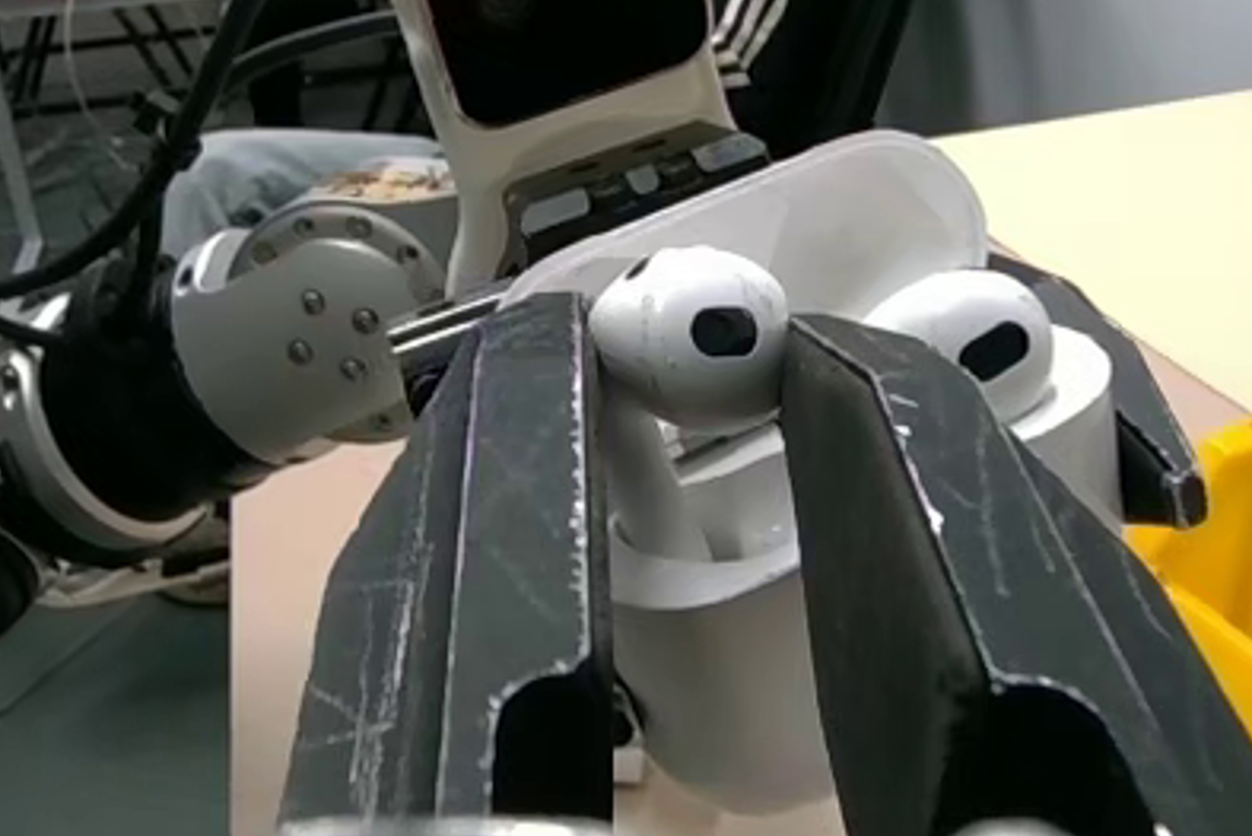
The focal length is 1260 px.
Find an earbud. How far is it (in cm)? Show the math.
Position in the image: (970, 313)
Edge pixels: (914, 283), (1047, 375)
Span in the image = sqrt((1047 - 914)**2 + (375 - 283)**2) = 162 px
Actual span ~ 1.5 cm
Depth = focal length * actual span / span in the image = 1260 * 1.5 / 162 = 11.7 cm
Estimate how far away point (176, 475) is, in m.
0.29
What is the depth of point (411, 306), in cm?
25.6
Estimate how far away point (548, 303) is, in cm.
9.9
